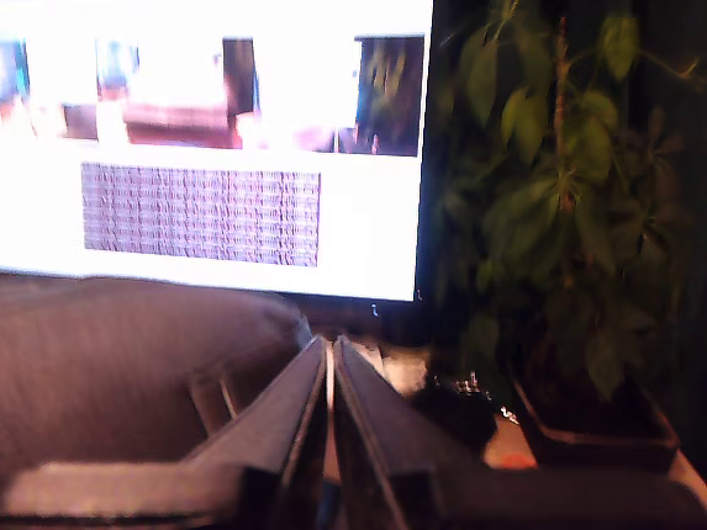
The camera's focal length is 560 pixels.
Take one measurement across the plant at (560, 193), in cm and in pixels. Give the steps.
Actual size ~ 35.0 cm
Endpoints: (546, 398), (571, 56)
Size in the image = sqrt((571 - 546)**2 + (398 - 56)**2) = 343 px
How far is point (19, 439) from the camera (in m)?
0.248
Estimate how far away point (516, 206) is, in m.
0.508
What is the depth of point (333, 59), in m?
0.563
